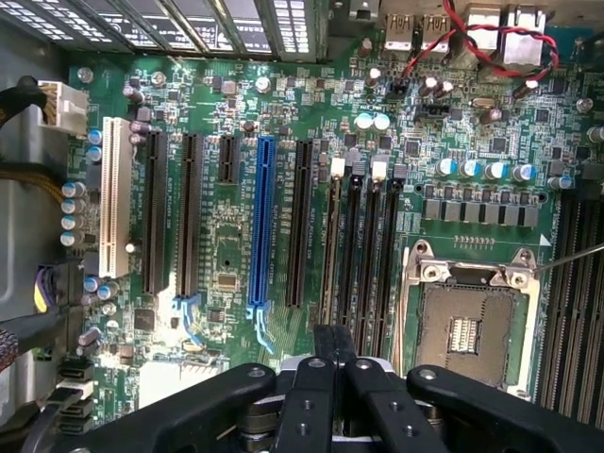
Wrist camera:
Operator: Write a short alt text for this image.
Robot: Black gripper above a green motherboard inside an open computer case.
Operator: what is distance of the surface at (x=76, y=131) to the camera
Answer in m. Format: JSON
Robot: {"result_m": 0.199}
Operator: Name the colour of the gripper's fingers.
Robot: Black
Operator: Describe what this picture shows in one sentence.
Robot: A black gripper reaches over a green computer motherboard with several long slots, a square processor socket and cables along the left side.
